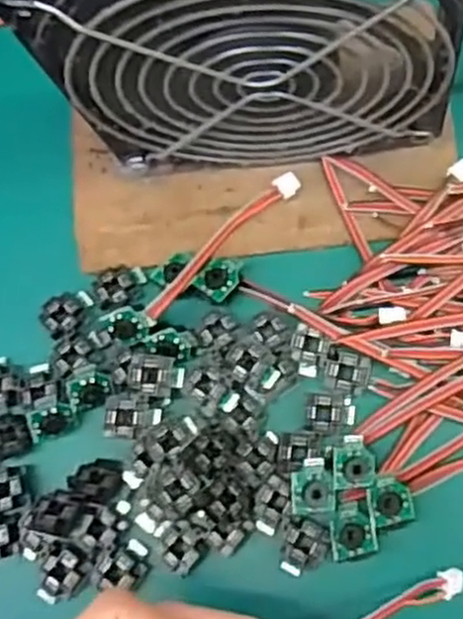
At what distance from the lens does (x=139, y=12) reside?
19.1 cm

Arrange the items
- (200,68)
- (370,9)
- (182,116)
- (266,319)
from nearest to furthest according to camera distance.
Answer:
(370,9) → (200,68) → (182,116) → (266,319)

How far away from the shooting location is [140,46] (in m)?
0.204

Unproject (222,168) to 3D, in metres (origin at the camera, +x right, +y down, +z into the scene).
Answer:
(-0.003, -0.054, 0.289)

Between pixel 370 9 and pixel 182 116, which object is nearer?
pixel 370 9

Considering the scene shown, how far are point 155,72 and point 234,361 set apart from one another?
0.097 m

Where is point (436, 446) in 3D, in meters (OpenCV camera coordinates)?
(0.071, 0.047, 0.256)

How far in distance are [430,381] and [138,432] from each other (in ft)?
0.326

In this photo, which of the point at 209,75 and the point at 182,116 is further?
the point at 182,116

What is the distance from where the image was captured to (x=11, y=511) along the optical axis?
0.893ft

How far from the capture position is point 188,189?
292 millimetres

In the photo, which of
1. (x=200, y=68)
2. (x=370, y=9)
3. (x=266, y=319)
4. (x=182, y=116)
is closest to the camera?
(x=370, y=9)

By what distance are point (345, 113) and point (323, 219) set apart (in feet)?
0.154

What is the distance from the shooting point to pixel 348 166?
0.914ft

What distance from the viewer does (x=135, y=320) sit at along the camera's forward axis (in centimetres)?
26.4

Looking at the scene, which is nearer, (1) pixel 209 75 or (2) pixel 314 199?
(1) pixel 209 75

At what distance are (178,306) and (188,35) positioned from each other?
0.105 metres

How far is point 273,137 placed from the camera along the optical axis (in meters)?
0.261

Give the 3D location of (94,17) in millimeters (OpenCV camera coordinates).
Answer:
(-33, -73, 193)

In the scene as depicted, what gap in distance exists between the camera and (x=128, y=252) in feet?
0.950

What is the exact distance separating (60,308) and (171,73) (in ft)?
0.334

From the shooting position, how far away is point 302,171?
283 millimetres

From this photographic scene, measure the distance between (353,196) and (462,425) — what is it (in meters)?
0.092
